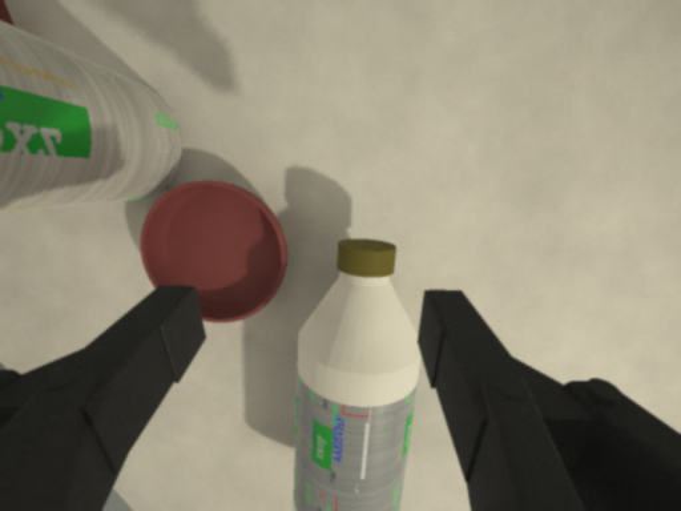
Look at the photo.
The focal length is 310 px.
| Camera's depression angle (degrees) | 76° |
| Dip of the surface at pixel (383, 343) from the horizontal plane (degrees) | 37° |
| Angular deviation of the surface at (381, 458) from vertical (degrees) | 67° |
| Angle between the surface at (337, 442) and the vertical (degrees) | 74° |
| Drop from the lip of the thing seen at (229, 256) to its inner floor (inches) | 0.7 inches |
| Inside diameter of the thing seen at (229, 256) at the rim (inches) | 3.1 inches |
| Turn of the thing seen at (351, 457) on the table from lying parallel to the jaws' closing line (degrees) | 87° |
